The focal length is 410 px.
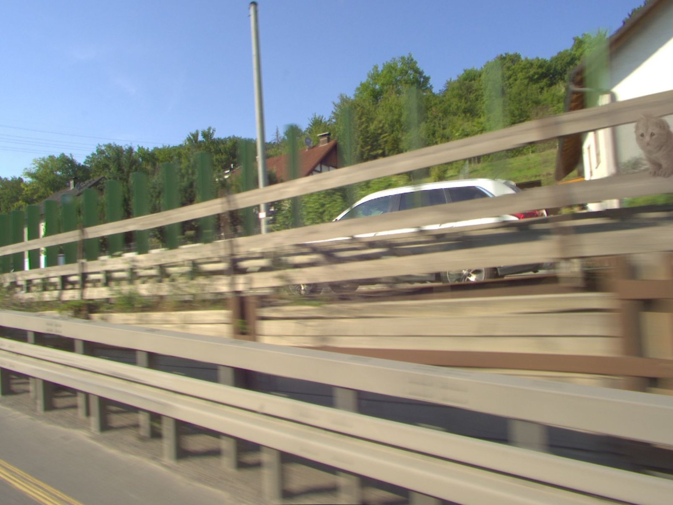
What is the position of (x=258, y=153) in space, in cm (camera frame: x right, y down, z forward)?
(-91, -110, 477)

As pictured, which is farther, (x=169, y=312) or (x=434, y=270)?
(x=169, y=312)

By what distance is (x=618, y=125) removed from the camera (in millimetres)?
2660

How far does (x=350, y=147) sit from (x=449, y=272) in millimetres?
1506

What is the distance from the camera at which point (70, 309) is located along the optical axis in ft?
17.5

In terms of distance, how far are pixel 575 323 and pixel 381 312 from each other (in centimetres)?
128

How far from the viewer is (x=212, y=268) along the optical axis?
500cm

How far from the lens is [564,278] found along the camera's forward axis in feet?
9.48

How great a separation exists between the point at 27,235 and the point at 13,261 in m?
1.40

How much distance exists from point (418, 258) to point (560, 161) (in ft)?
3.78

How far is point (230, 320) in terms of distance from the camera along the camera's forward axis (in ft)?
13.0

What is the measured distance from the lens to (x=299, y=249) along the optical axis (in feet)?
13.9

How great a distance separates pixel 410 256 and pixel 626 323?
164cm

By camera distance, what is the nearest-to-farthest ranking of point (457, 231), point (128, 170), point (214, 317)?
point (457, 231)
point (214, 317)
point (128, 170)

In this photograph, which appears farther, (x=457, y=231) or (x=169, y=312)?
(x=169, y=312)

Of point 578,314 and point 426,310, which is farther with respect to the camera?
point 426,310

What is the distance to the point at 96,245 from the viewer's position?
6347mm

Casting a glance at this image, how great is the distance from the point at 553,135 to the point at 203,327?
3.42 m

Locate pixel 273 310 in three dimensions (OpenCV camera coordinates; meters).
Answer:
(-0.57, 0.50, 3.69)

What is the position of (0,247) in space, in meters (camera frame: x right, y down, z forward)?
(-6.01, -0.09, 7.18)

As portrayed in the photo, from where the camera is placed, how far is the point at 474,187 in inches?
231

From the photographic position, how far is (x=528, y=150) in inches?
123

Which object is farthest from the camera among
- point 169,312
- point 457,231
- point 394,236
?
point 169,312
